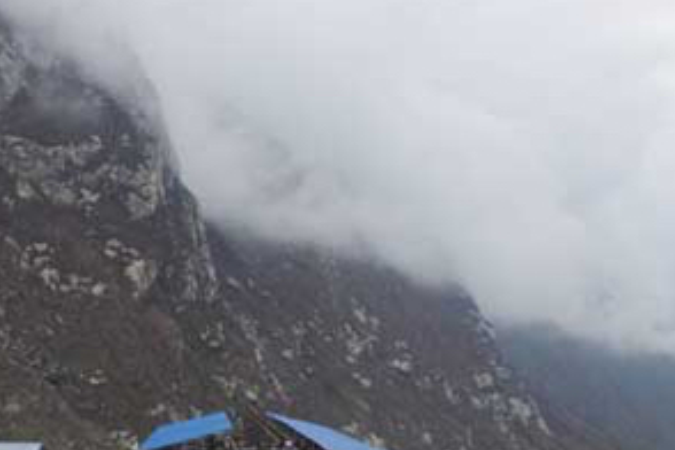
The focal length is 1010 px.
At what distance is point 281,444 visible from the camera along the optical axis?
35419 mm

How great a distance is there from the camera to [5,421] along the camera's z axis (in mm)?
68748

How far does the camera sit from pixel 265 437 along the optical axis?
46.0 m

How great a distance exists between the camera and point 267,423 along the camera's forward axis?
38.4 meters
